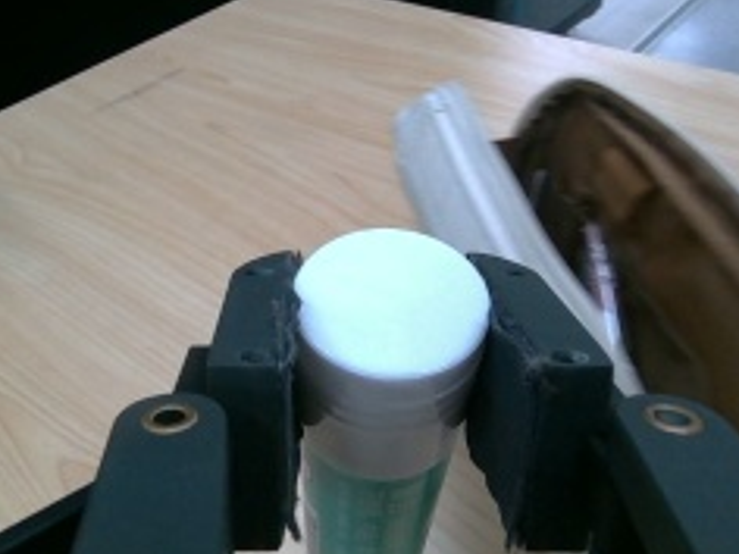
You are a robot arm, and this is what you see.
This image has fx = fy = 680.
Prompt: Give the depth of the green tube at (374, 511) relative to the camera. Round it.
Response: 11 cm

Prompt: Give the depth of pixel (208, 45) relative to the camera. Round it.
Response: 57 cm

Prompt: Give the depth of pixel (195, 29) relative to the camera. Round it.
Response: 60 cm

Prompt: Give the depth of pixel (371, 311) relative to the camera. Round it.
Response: 9 cm

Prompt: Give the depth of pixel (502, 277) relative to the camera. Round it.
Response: 10 cm

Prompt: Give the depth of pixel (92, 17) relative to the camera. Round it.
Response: 103 cm

